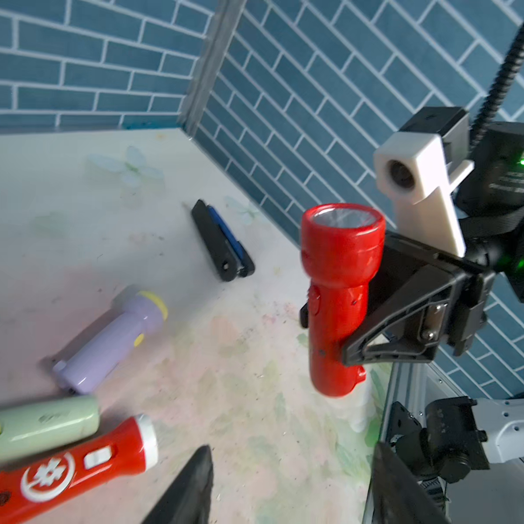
- Distance, please: fingertips to the red flashlight near (x=343, y=230).
- I estimate 0.094 metres.
